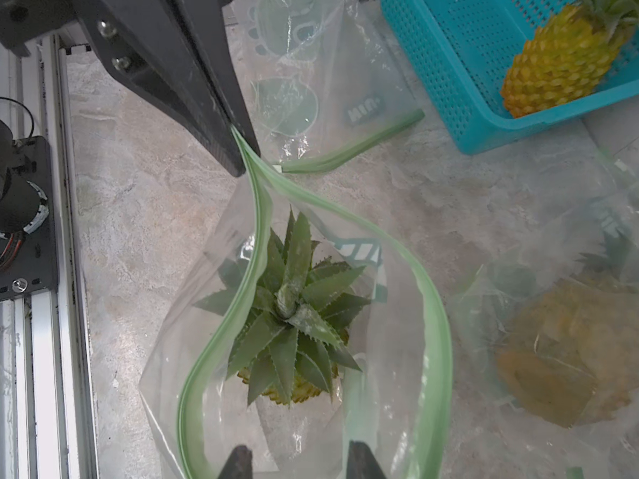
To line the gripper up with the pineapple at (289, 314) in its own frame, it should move 0.006m to the left and 0.029m down.
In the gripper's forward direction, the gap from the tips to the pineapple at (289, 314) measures 0.101m.
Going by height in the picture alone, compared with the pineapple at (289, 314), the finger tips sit lower.
